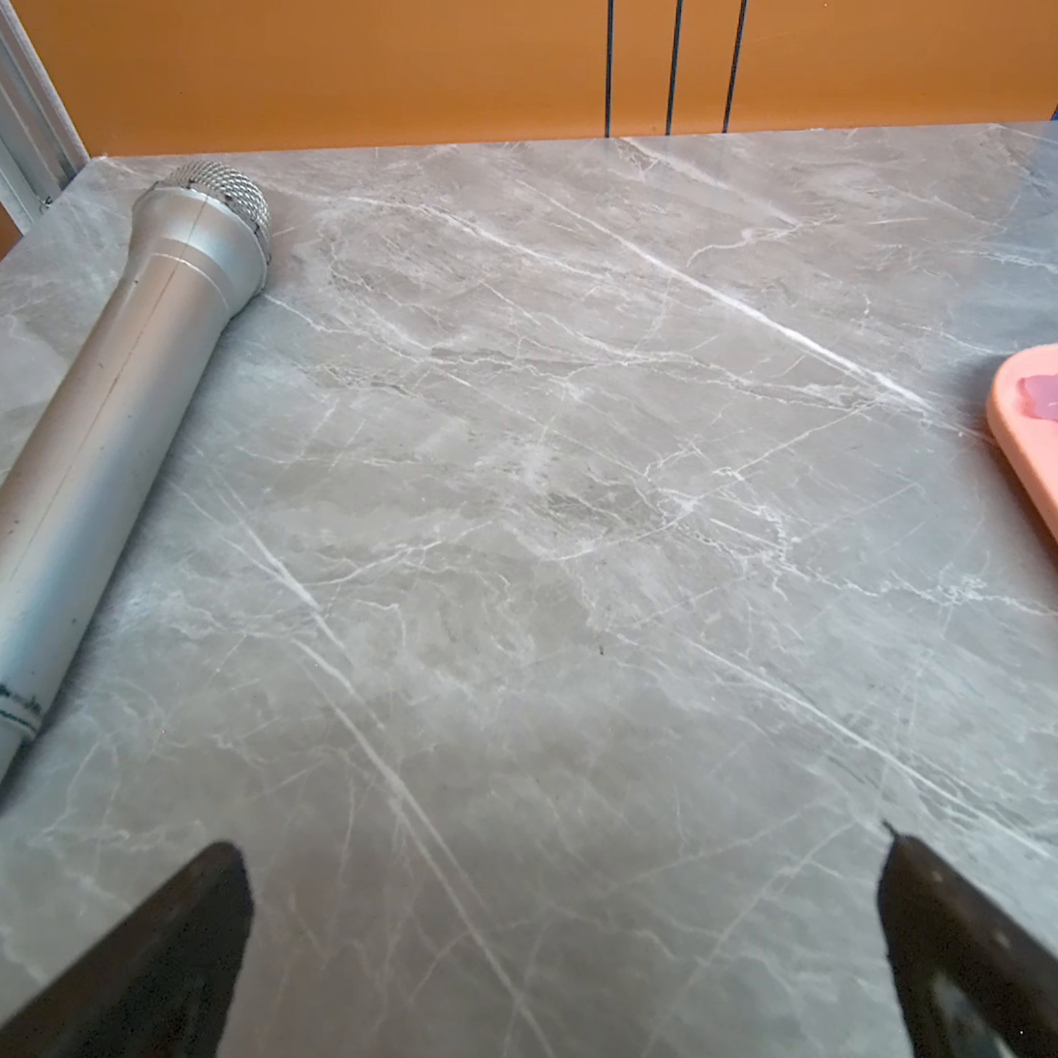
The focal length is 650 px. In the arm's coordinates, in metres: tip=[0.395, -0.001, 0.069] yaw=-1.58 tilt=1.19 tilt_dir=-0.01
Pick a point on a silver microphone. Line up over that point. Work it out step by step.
Silver microphone: at (79, 498)
Where the gripper would land: (569, 948)
Offset right in the picture ≈ -0.134 m
Offset up in the picture ≈ 0.096 m
Picture right, in the arm's axes = (cos(yaw), sin(yaw)) = (cos(-1.58), sin(-1.58)) = (-0.009, -1.000)
Picture up, in the arm's axes = (-sin(yaw), cos(yaw)) = (1.000, -0.009)
Move = offset right × picture right + offset up × picture up = -0.134 × (-0.009, -1.000) + 0.096 × (1.000, -0.009) = (0.097, 0.133) m
Target = tip + move = (0.395, -0.001) + (0.097, 0.133) = (0.492, 0.132) m
Distance to move = √(0.097² + 0.133²) = 0.165 m
Lined up before the move (within 0.02 m)? 0.165 ≥ 0.02, so no
